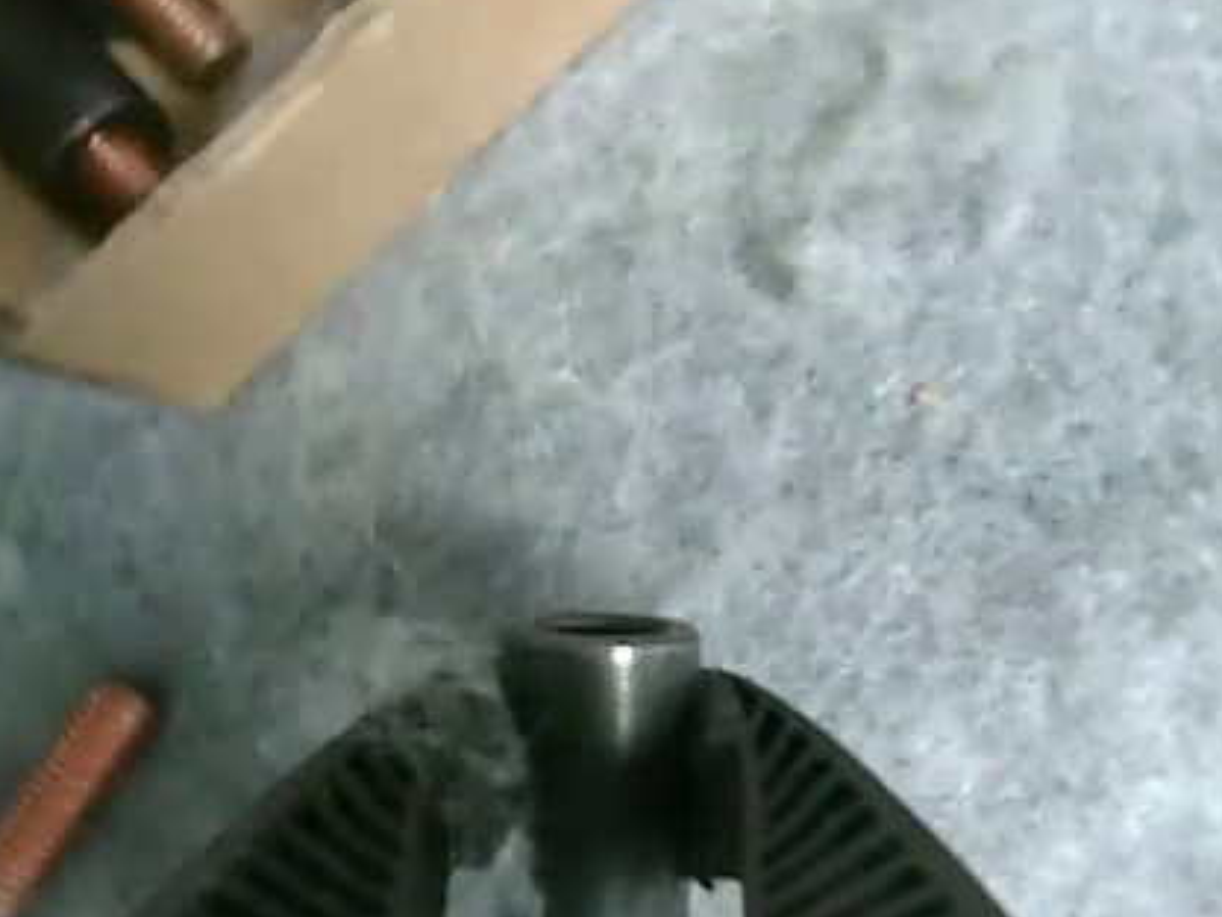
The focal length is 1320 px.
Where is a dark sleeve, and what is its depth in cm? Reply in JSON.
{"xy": [600, 897], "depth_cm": 11.3}
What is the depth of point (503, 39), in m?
0.144
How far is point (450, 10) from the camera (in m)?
0.130
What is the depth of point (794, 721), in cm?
11.3
